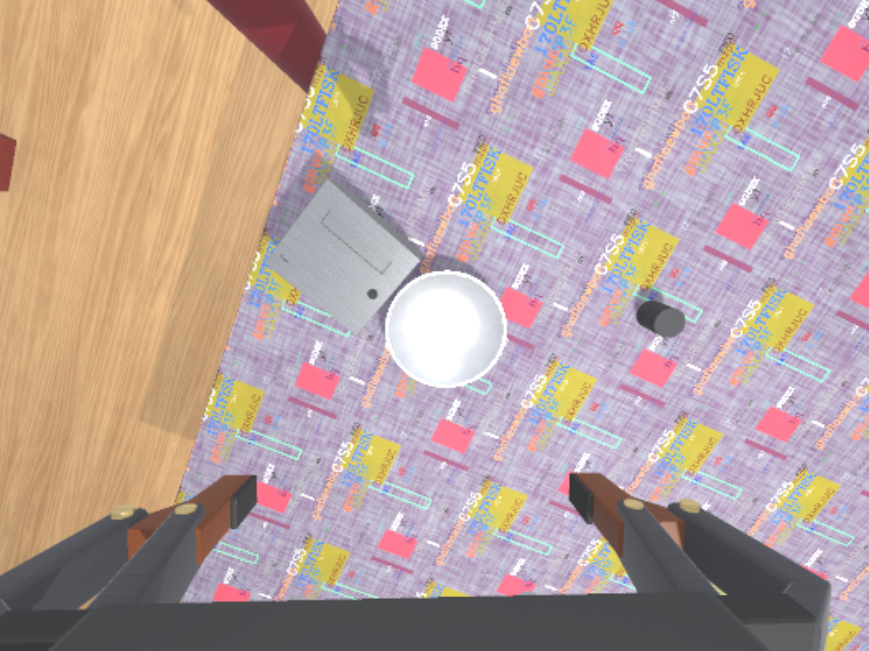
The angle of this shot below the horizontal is 75 deg.
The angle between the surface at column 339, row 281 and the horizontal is 0 deg.
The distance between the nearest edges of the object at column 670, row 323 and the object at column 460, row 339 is 14.1 centimetres.
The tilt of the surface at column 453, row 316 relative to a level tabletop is 0 deg.
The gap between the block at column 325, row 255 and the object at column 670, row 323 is 23.1 centimetres.
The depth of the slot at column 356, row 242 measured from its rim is 0.4 centimetres.
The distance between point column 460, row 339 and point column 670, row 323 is 20.5 centimetres.
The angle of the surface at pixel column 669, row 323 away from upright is 90 deg.
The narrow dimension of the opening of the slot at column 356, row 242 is 1.4 centimetres.
